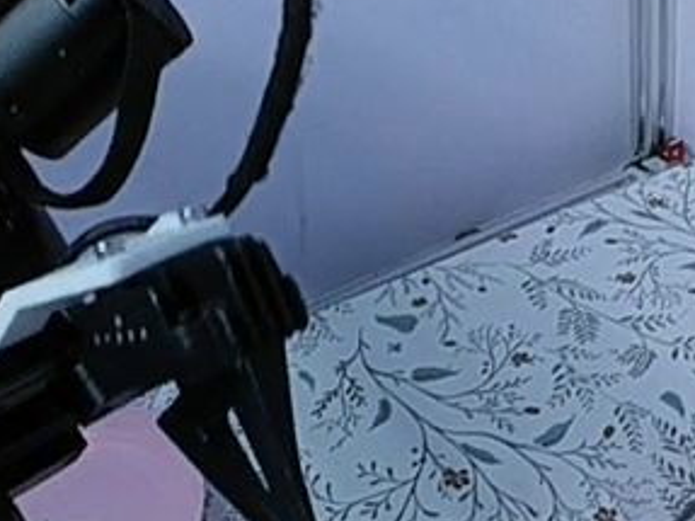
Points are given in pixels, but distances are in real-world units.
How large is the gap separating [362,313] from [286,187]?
0.384ft

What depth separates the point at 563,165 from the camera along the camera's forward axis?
29.40 inches

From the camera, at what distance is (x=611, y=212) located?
2.135 feet

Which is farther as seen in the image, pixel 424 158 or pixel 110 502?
pixel 424 158

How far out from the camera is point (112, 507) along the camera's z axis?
1.583 feet

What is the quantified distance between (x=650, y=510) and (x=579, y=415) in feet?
0.27

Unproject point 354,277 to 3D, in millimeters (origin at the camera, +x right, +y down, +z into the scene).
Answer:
(6, 15, 706)

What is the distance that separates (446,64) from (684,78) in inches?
9.44

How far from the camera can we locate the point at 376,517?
1.477ft

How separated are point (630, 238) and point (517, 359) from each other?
0.529ft

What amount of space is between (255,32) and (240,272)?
43.3 cm

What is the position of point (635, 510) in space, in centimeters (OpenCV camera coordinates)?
(15.9, 13.4, 41.9)

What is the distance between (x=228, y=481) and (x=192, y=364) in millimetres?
129

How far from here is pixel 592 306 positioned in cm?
56.3

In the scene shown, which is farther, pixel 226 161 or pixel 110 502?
pixel 226 161

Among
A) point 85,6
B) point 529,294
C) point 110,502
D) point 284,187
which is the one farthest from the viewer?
point 284,187

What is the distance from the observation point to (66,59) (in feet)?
0.75

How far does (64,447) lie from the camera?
241 millimetres

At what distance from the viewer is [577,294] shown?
575 mm

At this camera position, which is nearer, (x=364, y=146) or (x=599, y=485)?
(x=599, y=485)

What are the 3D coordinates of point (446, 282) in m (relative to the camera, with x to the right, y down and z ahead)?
(0.074, 0.016, 0.613)

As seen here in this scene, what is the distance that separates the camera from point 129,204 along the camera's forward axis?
585 mm

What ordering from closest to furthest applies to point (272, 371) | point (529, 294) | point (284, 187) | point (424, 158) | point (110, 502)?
1. point (272, 371)
2. point (110, 502)
3. point (529, 294)
4. point (284, 187)
5. point (424, 158)
